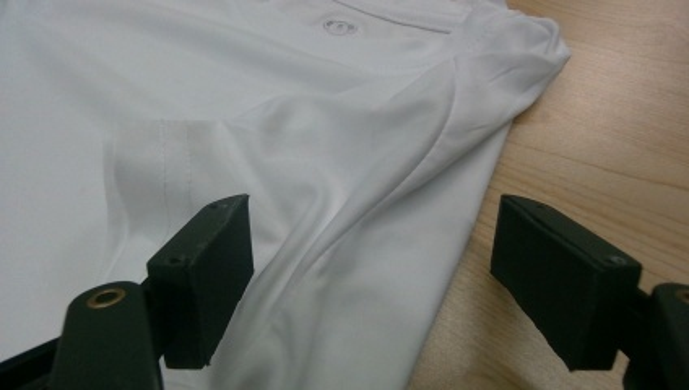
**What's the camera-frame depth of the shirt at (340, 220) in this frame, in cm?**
10.7 centimeters or so.

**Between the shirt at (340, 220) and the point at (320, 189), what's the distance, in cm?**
Straight line: 1.6 centimeters.

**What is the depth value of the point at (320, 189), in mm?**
I'd say 118 millimeters.

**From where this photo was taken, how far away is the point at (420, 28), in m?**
About 0.166 meters from the camera.

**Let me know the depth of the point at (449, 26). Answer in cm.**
It's 16.5 centimeters away.

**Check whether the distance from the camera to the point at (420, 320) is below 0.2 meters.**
yes

